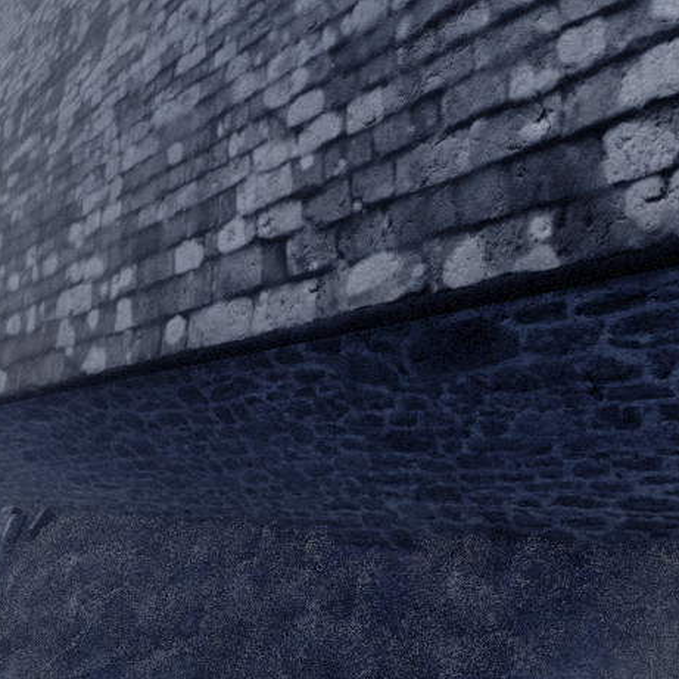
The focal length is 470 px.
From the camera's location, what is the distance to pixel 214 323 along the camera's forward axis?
3650mm

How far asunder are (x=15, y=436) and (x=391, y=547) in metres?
5.57

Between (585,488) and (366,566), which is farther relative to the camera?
(366,566)

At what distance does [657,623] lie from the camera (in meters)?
2.84

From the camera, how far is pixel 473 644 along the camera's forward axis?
3.18 m

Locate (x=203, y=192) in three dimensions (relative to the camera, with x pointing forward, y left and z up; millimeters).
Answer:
(4060, 1059, 1152)

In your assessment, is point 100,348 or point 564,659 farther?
point 100,348

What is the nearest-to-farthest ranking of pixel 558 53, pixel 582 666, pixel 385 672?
pixel 558 53 → pixel 582 666 → pixel 385 672

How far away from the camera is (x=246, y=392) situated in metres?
4.14

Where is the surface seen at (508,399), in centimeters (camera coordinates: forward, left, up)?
(300, -113, -41)

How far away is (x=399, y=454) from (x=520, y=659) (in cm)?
180

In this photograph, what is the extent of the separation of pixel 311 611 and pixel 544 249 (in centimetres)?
375

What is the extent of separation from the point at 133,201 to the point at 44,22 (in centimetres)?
431

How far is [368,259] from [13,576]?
815 cm

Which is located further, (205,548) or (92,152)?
(205,548)

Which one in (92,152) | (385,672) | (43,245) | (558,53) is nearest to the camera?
(558,53)

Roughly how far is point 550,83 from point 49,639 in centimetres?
726

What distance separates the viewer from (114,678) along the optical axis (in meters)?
5.10

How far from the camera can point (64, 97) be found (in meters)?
6.16

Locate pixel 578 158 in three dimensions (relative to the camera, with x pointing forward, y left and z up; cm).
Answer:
(225, -115, 86)

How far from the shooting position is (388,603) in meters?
4.09

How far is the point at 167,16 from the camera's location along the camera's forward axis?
4.91 meters

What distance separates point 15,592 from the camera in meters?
7.07
